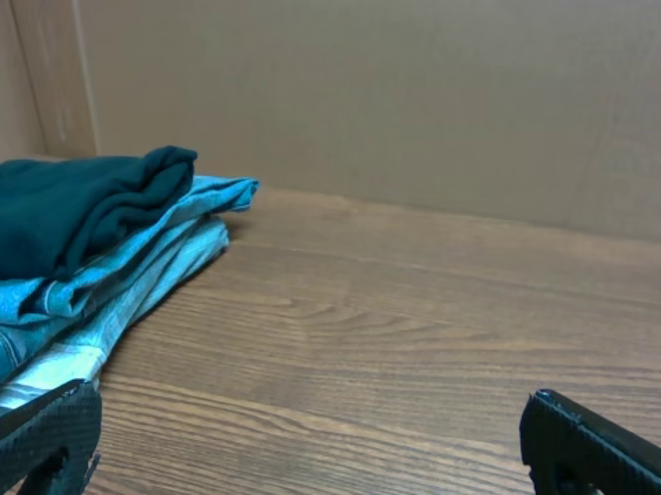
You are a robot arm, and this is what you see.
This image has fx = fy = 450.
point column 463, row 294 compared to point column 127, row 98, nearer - Point column 463, row 294
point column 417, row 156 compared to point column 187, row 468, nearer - Point column 187, row 468
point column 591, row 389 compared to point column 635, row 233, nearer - Point column 591, row 389
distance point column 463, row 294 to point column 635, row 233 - 319 mm
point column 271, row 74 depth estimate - 562 mm
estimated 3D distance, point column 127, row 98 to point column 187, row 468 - 520 mm
